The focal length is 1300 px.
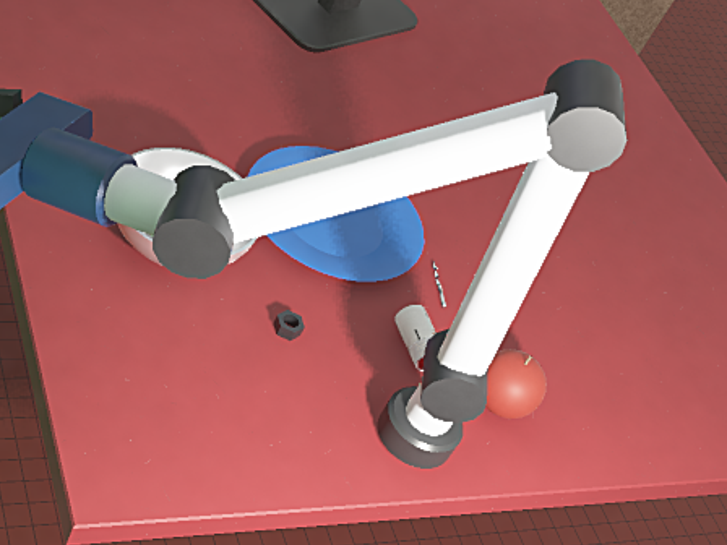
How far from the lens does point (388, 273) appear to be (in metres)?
1.38

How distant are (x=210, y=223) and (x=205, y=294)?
1.165 feet

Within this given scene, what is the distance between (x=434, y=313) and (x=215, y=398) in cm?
29.6

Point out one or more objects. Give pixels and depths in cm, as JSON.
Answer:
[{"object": "nut", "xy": [288, 320], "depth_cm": 128.4}, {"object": "battery", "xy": [414, 331], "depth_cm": 130.9}]

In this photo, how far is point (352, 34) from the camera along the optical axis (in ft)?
5.52

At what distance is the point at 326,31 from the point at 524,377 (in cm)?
60.2

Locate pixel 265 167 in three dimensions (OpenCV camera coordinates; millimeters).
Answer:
(-108, -115, 1423)

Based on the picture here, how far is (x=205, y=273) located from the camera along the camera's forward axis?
3.136 ft

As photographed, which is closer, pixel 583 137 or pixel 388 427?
pixel 583 137

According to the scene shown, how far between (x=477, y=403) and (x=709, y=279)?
56.7 centimetres

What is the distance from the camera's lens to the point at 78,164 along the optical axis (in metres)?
0.97

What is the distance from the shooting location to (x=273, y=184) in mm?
950

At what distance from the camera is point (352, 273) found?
1357 mm

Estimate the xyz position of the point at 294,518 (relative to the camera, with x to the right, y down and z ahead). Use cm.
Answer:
(-6.1, 21.7, 114.0)

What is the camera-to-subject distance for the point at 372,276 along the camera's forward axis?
4.473ft

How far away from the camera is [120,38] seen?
4.955 feet
